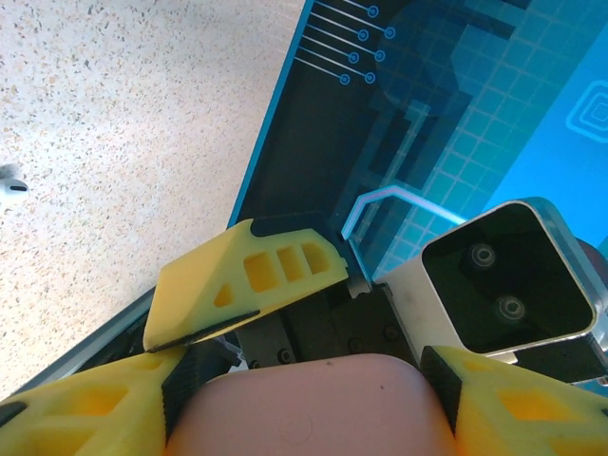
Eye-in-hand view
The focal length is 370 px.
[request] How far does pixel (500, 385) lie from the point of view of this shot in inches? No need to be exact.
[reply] ~3 in
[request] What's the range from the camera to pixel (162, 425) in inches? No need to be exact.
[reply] ~3 in
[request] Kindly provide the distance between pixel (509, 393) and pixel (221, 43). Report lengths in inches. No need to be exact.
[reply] ~16 in
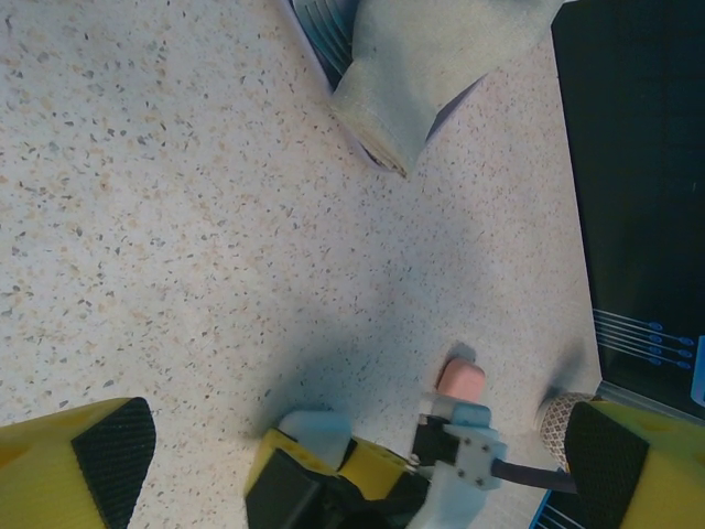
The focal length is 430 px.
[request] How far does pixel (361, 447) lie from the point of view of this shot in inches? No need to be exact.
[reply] ~12 in
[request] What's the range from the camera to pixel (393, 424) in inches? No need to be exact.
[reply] ~15 in
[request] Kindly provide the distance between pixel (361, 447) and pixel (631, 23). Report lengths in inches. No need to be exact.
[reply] ~16 in
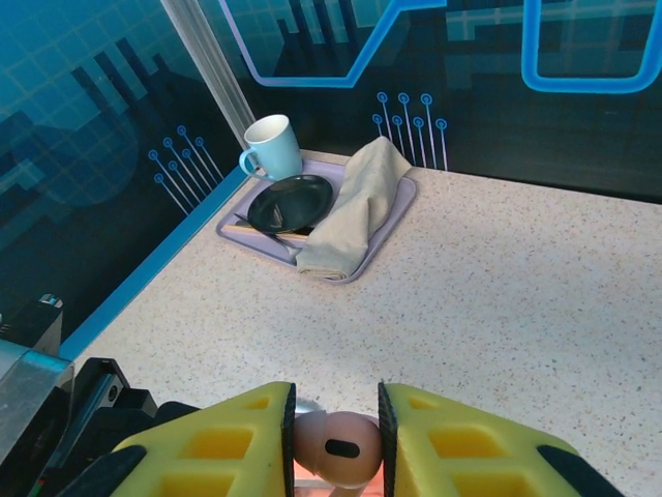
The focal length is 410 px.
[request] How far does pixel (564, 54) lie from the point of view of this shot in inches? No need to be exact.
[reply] ~17 in
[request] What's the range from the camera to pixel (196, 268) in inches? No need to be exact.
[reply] ~27 in
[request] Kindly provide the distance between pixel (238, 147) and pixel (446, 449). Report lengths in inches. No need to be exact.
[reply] ~34 in
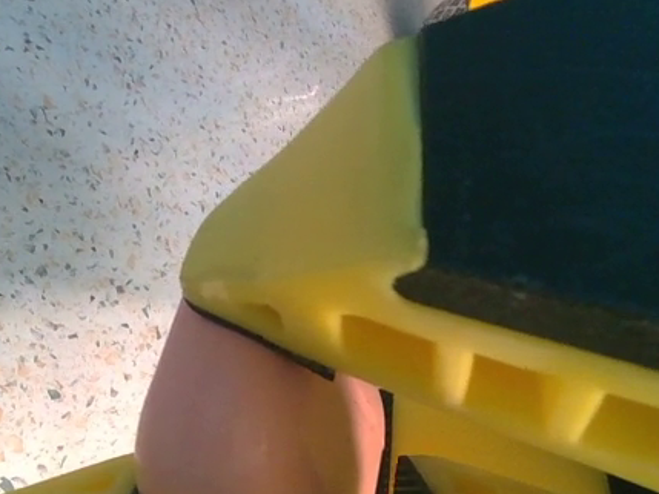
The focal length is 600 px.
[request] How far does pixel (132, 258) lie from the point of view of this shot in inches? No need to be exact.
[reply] ~8 in
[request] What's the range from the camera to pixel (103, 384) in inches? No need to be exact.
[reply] ~7 in
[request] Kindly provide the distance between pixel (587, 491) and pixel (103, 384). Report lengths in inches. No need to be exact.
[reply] ~5 in
